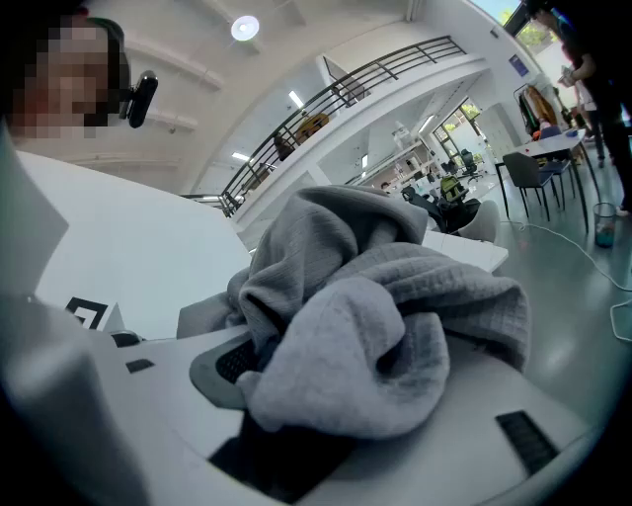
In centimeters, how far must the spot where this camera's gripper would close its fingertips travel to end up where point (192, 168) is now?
625.2

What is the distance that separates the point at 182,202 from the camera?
1167 millimetres

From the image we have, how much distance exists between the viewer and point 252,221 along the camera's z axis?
12.319 ft

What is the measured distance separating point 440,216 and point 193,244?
2.570m

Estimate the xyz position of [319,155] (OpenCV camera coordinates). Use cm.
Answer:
(8.2, -192.1, 272.5)

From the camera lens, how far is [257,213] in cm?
359.0

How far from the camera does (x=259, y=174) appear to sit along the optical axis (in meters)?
3.662

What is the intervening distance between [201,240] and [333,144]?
2807 mm

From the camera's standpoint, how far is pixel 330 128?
2.423m

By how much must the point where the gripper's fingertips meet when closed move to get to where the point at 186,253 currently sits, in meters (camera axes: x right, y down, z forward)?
(-0.980, -0.032, 0.828)

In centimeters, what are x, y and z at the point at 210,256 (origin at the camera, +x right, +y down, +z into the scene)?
(-90.1, 4.9, 113.7)

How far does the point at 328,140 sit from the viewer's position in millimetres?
2573

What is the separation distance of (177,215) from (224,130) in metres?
3.980

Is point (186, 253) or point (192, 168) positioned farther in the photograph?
point (192, 168)

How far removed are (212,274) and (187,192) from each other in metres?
5.608

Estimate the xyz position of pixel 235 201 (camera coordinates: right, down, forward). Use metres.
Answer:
(-2.405, -1.495, 4.076)

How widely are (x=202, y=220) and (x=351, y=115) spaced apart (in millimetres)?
3047

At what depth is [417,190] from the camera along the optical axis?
252.8 cm

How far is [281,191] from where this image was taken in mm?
3207

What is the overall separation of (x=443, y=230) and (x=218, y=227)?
8.399 ft

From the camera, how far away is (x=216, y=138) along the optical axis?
329.0 cm
